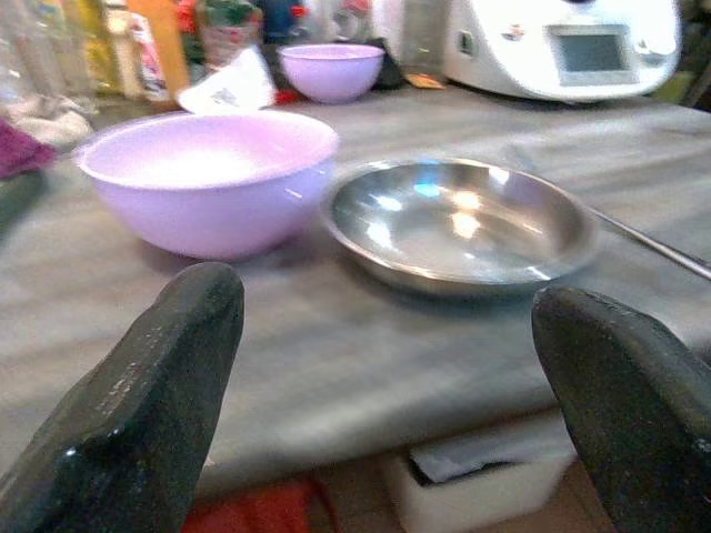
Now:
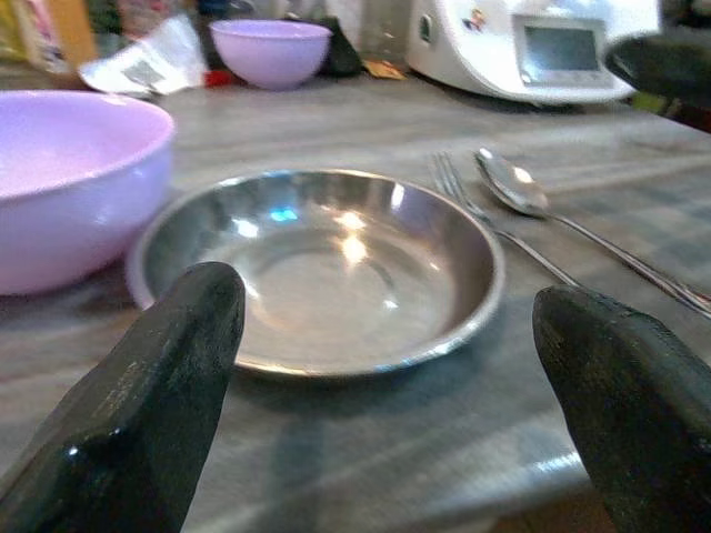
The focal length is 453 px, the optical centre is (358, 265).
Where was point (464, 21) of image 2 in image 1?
[502, 34]
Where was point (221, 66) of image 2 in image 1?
[287, 86]
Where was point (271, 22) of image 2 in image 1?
[329, 45]
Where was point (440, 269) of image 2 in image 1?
[539, 231]
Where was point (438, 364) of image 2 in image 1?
hidden
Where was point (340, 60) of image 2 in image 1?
[387, 75]
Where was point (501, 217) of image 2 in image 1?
hidden
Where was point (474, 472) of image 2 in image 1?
hidden
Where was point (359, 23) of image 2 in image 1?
[399, 42]
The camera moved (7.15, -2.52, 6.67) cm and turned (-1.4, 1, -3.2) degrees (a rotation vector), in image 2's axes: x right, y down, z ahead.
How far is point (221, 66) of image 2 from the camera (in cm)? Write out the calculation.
In image 1: (287, 86)
Lens distortion: small
Corrected for the turn = (287, 86) rotated by (1.4, -1, 3.2) degrees = (289, 69)
Shift in x = 289 - 221 = 68 px
Pixels from centre = 289 - 358 = -69 px
Depth = (focal length · move right - pixels from centre · move ahead) / shift = (453 · 7.15 - (-69) · 6.67) / 68 = (3238.95 - (-460.23)) / 68 = 3699.18 / 68 = 54.4 cm
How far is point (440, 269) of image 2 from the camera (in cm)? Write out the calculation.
In image 1: (539, 231)
Lens distortion: small
Corrected for the turn = (539, 231) rotated by (1.4, -1, 3.2) degrees = (532, 230)
Shift in x = 532 - 440 = 92 px
Pixels from centre = 532 - 358 = 174 px
Depth = (focal length · move right - pixels from centre · move ahead) / shift = (453 · 7.15 - 174 · 6.67) / 92 = (3238.95 - 1160.58) / 92 = 2078.37 / 92 = 22.6 cm
